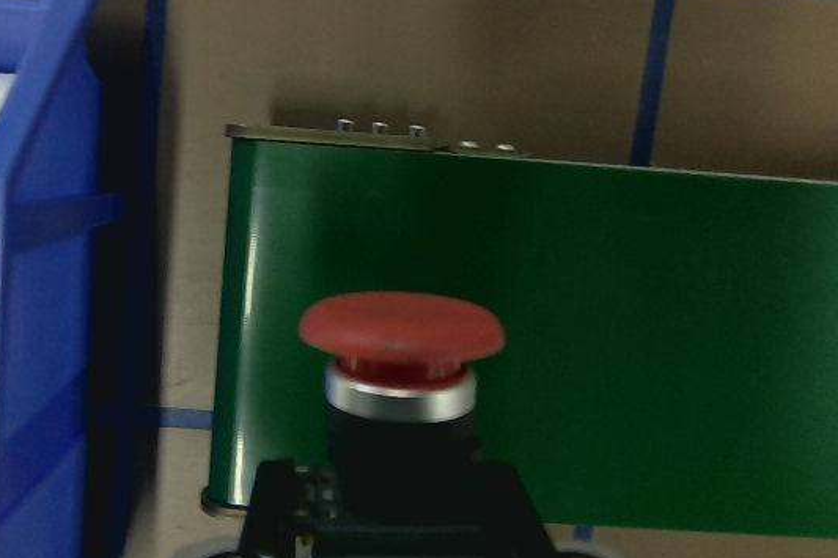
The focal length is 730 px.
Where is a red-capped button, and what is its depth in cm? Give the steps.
Pixel: (406, 340)
Endpoints: (300, 329), (500, 348)
Span in the image = √((500 − 300)² + (348 − 329)²) = 201 px
Actual span ≈ 4.2 cm
Distance from the camera = focal length × actual span / span in the image = 730 × 4.2 / 201 = 15.3 cm
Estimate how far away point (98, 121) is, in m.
0.339
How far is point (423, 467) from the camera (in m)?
0.138
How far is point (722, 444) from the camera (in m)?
0.303
